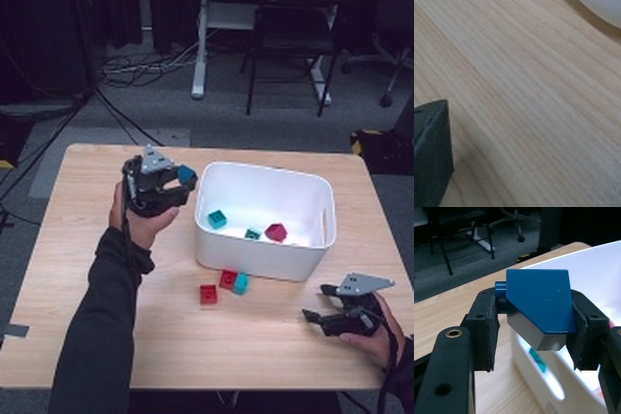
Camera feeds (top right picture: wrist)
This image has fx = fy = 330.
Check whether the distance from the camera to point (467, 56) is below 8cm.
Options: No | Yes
No

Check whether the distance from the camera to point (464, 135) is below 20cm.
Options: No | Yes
Yes

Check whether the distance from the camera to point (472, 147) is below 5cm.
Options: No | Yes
No

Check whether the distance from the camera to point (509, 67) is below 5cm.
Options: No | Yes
No

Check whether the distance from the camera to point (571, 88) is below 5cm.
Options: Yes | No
No

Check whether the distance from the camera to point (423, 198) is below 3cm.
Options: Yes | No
No

